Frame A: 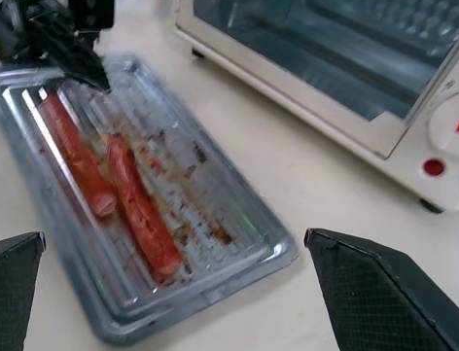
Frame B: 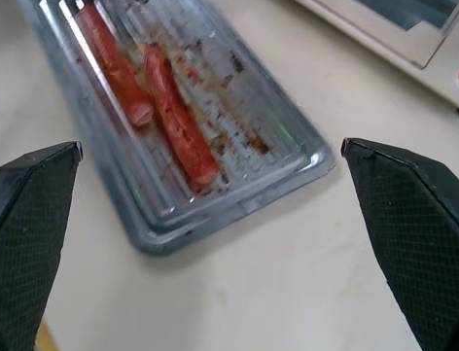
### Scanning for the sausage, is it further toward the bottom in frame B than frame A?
no

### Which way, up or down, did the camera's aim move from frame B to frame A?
up

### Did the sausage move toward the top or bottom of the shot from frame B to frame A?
bottom

